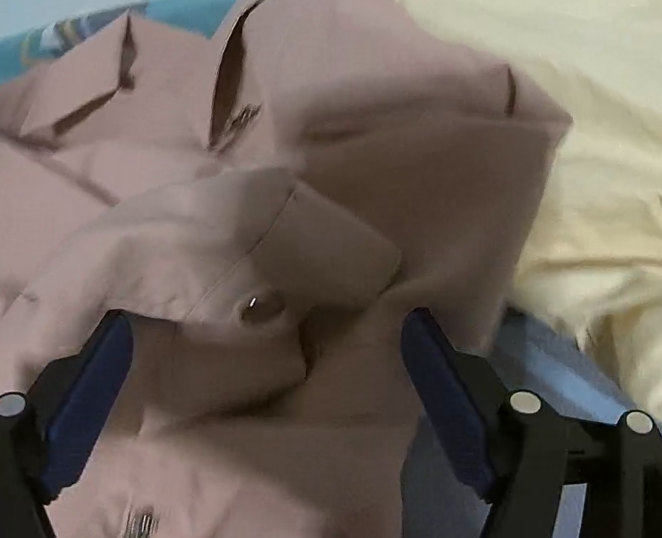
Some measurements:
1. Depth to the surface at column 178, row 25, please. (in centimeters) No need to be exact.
29 centimetres
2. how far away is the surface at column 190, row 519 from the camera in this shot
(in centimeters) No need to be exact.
13 centimetres
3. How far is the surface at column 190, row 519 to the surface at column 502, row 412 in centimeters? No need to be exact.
11 centimetres
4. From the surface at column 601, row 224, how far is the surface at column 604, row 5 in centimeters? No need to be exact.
8 centimetres
